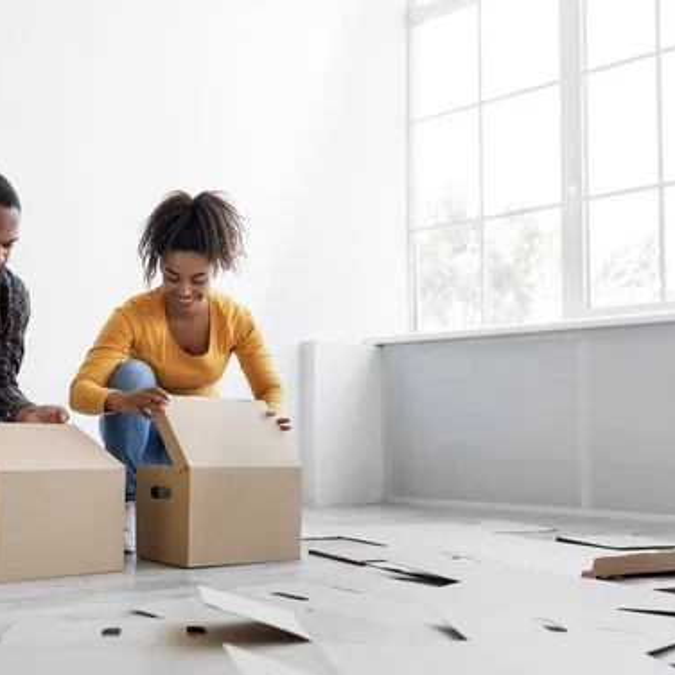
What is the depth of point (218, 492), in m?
1.829
